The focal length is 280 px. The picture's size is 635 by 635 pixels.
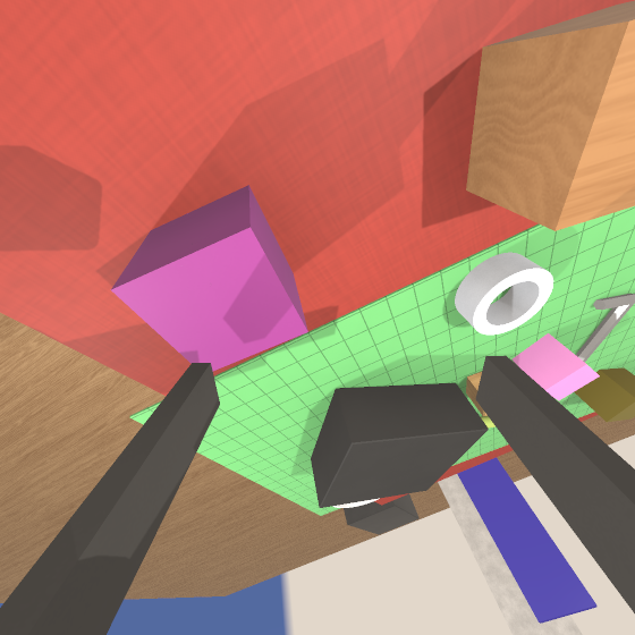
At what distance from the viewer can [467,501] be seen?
6.670 ft

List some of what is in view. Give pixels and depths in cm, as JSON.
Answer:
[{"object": "block", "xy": [555, 367], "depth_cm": 21.2}, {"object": "hex key", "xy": [607, 321], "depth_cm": 22.3}, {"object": "box", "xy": [390, 440], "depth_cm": 18.8}, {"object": "cube", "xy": [214, 282], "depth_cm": 8.9}]

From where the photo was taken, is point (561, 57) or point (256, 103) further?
point (256, 103)

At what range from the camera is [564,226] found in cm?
9.6

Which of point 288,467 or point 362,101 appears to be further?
point 288,467

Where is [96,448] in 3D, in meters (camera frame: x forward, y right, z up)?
(1.454, -1.151, -0.684)

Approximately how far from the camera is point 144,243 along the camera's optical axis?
0.108 metres

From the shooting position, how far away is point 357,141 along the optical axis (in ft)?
0.372

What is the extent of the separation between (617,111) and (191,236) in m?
0.128

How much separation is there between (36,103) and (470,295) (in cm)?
20.3

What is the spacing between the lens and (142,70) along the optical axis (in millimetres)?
89

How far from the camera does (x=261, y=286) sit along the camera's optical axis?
0.093 meters

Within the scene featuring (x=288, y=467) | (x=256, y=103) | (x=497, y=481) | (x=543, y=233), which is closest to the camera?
(x=256, y=103)

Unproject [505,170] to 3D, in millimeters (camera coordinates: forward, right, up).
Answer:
(109, 74, 58)

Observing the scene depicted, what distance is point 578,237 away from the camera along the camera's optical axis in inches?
6.58

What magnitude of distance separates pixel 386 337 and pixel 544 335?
5.58 inches

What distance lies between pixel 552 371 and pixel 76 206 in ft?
1.000

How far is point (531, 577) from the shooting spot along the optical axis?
102.8cm
